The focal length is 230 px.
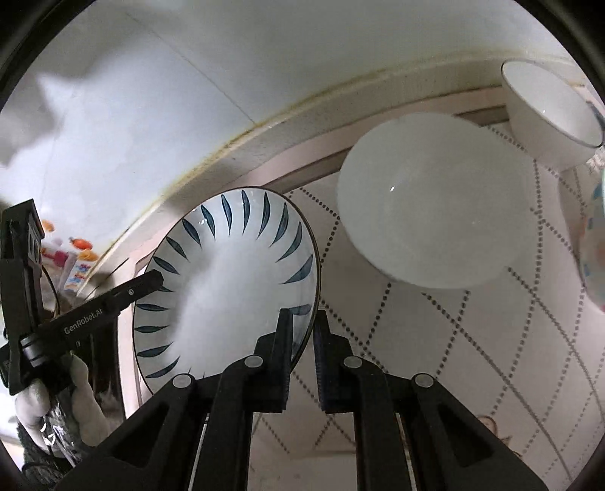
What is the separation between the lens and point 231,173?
24.9 centimetres

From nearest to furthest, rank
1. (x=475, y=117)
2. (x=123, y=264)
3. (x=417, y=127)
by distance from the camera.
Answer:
(x=417, y=127) → (x=475, y=117) → (x=123, y=264)

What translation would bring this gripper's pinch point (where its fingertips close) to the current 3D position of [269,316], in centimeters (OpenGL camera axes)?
(-2.1, 0.0, -1.0)

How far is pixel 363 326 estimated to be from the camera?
155 millimetres

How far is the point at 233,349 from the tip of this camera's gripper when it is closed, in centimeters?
5.7

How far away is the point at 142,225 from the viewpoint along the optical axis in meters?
0.306

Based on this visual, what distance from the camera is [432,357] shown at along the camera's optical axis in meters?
0.127

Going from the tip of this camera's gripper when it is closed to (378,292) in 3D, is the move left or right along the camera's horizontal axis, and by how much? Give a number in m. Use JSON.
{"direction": "right", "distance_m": 0.053}

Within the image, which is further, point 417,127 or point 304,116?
point 304,116

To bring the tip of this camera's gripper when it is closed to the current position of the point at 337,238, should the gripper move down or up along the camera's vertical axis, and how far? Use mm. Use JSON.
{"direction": "up", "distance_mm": 51}

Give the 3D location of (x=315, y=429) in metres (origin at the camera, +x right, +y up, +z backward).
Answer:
(0.011, -0.134, -0.146)

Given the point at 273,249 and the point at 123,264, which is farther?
the point at 123,264

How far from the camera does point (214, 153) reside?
236 mm

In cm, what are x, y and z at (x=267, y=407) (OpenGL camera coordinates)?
(-1.1, -4.6, -6.1)

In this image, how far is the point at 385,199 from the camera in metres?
0.164

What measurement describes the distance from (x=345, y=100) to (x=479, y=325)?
0.219 metres

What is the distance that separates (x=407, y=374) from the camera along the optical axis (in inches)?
5.15

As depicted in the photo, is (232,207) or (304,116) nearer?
(232,207)

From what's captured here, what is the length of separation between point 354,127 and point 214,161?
0.155m

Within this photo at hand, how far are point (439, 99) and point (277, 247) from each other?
22.0 centimetres

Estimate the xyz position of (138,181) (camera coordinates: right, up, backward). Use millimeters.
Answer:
(-217, 100, -243)

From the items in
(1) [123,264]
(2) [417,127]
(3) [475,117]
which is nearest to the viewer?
(2) [417,127]

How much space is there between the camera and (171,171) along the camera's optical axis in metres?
0.247

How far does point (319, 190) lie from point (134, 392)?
0.441 meters

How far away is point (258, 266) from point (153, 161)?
0.206 meters

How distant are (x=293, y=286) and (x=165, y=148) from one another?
8.64 inches

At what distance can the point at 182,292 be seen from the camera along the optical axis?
0.556ft
